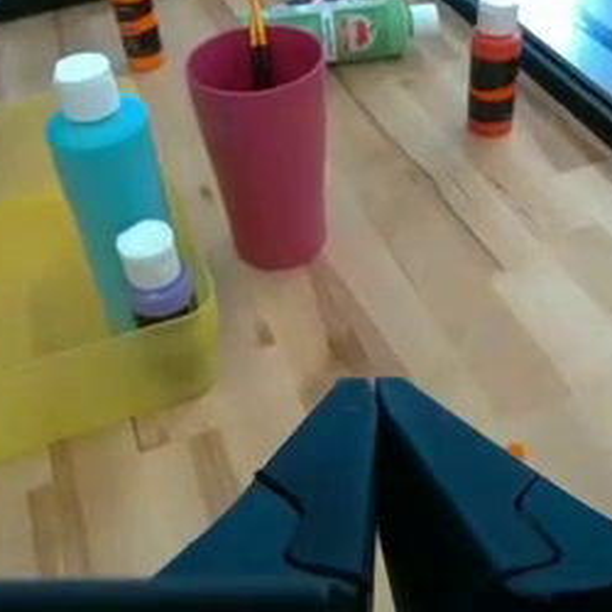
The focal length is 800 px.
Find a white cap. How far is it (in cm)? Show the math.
Pixel: (145, 243)
Edge pixels: (140, 224), (157, 288)
Size in pixels = sqrt((157 - 140)^2 + (288 - 224)^2) = 66 px
Actual size: about 3.1 cm
Depth = focal length * actual size / size in pixels = 800 * 3.1 / 66 = 37.6 cm
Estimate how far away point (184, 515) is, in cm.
37.4
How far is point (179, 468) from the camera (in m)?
0.39
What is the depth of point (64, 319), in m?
0.48
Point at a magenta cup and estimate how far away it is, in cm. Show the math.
Pixel: (263, 126)
Edge pixels: (206, 148), (324, 148)
Size in pixels = 324 - 206 = 118 px
Actual size: about 6.4 cm
Depth = focal length * actual size / size in pixels = 800 * 6.4 / 118 = 43.4 cm
